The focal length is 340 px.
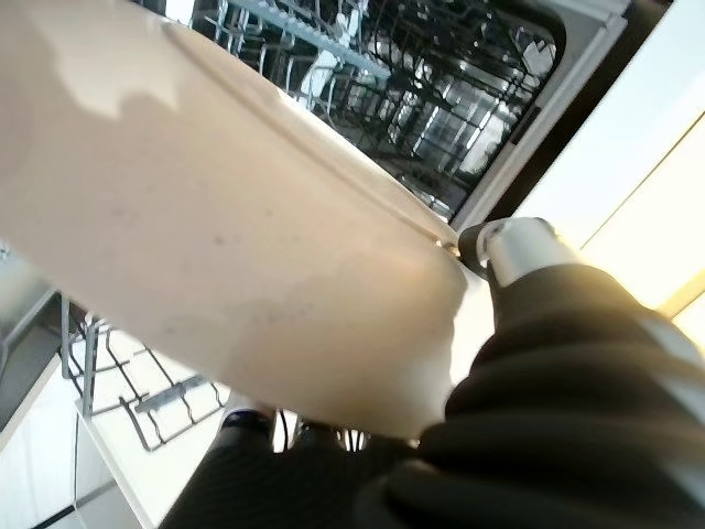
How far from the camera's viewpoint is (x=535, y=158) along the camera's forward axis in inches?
11.40

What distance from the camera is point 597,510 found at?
39mm

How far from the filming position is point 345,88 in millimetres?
401

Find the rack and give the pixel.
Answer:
(430, 87)

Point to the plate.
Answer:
(208, 219)
